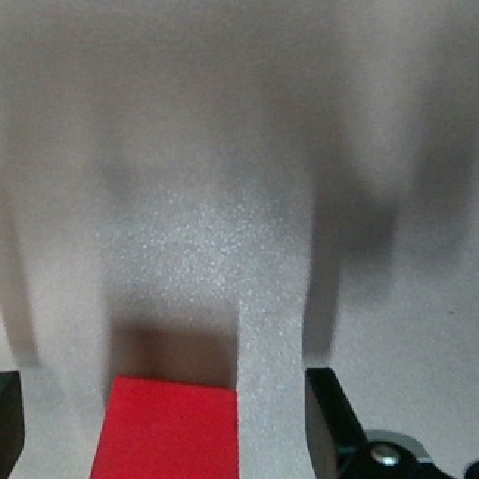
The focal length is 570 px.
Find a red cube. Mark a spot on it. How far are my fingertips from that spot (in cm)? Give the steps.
Where the fingertips would meet: at (163, 386), depth ≈ 16.4 cm
Red cube: at (170, 462), depth ≈ 13.7 cm
Ahead = object depth − fingertip depth = 13.7 − 16.4 = -2.7 cm
Right of the fingertips ≈ 0.3 cm
Down from the fingertips ≈ 0.9 cm
Total distance = √(ahead² + right² + down²) = √((-2.7)² + 0.3² + 0.9²) = 2.9 cm
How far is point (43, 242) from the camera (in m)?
0.146
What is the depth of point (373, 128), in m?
0.131
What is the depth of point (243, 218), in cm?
14.2
